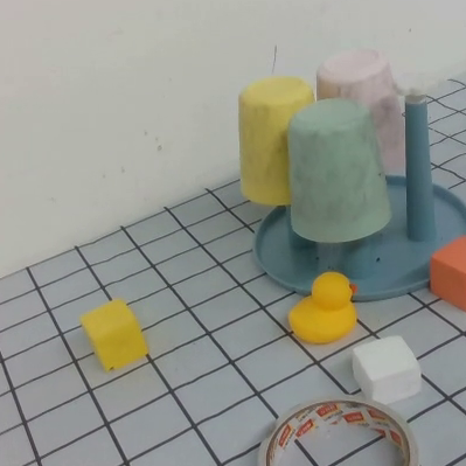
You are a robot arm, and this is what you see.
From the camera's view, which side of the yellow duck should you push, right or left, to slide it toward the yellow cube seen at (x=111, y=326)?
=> Right.
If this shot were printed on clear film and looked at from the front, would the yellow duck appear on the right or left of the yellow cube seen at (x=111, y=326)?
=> Right.
